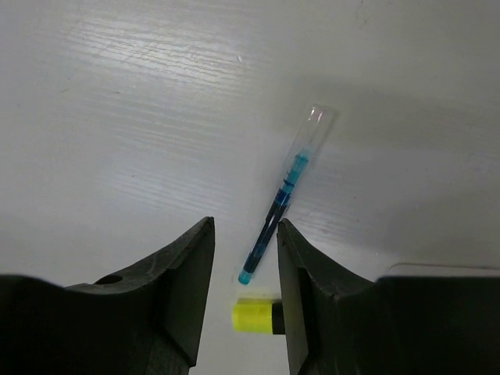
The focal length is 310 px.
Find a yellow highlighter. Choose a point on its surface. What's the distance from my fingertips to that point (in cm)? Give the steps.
Where the fingertips would meet: pixel (244, 224), depth ≈ 14.9 cm
Yellow highlighter: pixel (254, 315), depth ≈ 23.7 cm
Forward = object depth - fingertip depth = 23.7 - 14.9 = 8.8 cm
Right of the fingertips ≈ 0.4 cm
Down from the fingertips ≈ 8.2 cm
Straight-line distance = √(forward² + right² + down²) = √(8.8² + 0.4² + 8.2²) = 12.0 cm
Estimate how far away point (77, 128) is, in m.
0.206
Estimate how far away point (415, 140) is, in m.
0.179
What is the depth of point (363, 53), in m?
0.164
